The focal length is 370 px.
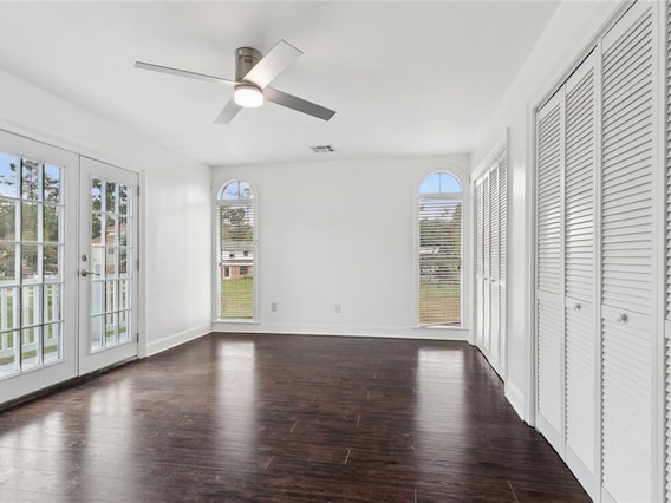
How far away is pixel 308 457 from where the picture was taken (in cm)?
217

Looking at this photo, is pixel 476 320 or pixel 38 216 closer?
pixel 38 216

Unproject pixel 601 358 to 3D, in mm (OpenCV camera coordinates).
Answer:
(1202, 482, 1624)

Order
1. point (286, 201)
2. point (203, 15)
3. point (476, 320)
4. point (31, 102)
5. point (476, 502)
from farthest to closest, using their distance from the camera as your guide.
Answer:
point (286, 201)
point (476, 320)
point (31, 102)
point (203, 15)
point (476, 502)

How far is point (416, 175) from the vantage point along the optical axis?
5.19 m

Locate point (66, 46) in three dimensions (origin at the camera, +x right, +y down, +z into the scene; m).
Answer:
(-1.74, -1.33, 2.44)

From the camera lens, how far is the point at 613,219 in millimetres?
1542

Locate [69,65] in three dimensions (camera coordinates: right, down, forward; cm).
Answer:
(-190, -133, 269)

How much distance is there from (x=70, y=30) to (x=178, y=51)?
596mm

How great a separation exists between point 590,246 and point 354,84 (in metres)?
2.05

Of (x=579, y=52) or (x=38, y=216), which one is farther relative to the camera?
(x=38, y=216)

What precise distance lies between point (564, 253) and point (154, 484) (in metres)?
2.53

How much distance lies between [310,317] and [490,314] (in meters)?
2.62

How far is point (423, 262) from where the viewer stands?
518 centimetres

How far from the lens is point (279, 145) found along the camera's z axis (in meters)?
4.65

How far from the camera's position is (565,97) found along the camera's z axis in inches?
80.2

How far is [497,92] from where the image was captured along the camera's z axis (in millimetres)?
3042

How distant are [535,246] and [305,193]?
12.0 ft

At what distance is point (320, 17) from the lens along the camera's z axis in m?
2.10

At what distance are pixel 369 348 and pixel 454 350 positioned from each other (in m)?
1.06

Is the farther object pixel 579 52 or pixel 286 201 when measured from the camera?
pixel 286 201

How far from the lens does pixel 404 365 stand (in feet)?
12.9

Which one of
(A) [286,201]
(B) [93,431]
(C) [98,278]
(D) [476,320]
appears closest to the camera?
(B) [93,431]
